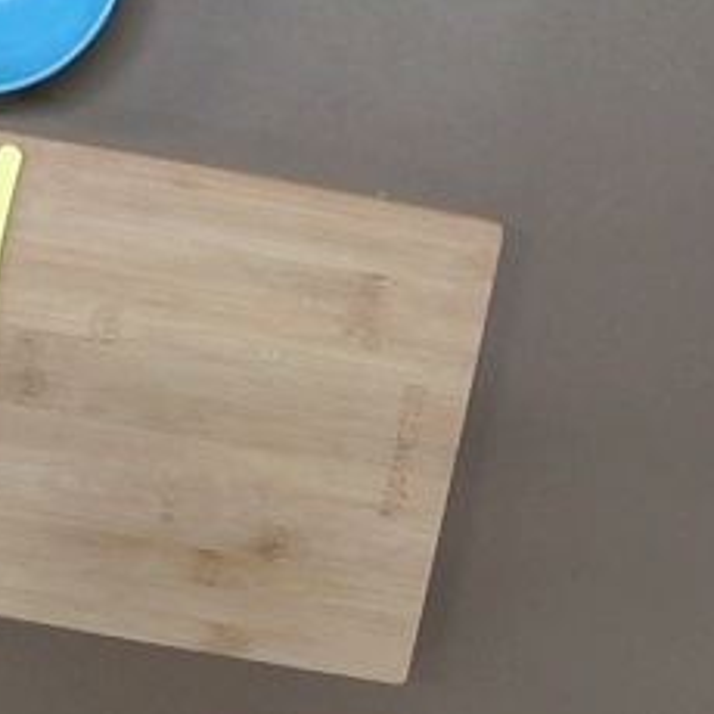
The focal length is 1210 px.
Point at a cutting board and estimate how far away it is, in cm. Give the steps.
Location: (131, 389)
Edge pixels: (81, 629), (167, 162)
Span in the image = √((167 - 81)² + (629 - 162)²) = 475 px
Actual span ≈ 23.7 cm
Distance from the camera = focal length × actual span / span in the image = 1210 × 23.7 / 475 = 60.4 cm
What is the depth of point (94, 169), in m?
0.566
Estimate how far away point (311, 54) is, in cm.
57.3
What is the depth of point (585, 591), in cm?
61.7
